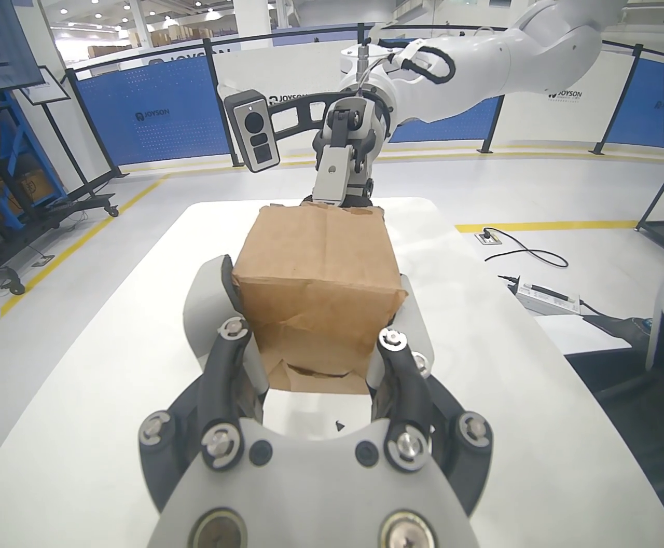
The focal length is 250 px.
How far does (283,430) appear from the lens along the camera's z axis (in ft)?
0.731

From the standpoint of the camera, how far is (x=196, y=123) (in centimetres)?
262.4

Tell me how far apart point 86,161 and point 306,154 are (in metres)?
2.416

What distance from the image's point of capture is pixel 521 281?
1.100 m

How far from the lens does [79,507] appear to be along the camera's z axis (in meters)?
0.173

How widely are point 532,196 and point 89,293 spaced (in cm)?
312.6

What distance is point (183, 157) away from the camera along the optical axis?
2.871 metres

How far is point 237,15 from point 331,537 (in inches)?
185.96

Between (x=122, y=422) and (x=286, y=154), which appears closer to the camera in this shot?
(x=122, y=422)

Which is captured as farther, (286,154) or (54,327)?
(286,154)

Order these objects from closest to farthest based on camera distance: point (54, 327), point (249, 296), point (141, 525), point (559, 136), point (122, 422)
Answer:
point (249, 296), point (141, 525), point (122, 422), point (54, 327), point (559, 136)

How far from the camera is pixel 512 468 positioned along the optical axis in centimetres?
19.1

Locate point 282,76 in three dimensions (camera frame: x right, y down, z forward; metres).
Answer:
(-0.339, -1.984, 2.349)

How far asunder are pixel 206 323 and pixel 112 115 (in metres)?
3.747

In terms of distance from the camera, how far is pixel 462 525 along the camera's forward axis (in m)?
0.046

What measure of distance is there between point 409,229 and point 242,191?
2.143m

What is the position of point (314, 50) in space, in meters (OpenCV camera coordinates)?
(-0.023, -2.130, 2.208)

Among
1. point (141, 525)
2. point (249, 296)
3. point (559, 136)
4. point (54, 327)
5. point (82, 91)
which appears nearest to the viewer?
point (249, 296)

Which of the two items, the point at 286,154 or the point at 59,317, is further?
the point at 286,154

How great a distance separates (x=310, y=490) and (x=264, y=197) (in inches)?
89.67

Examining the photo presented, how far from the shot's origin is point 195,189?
2.445 m

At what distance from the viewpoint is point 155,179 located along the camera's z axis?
9.083 feet

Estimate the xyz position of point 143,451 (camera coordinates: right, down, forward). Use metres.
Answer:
(-0.046, 0.046, 0.062)
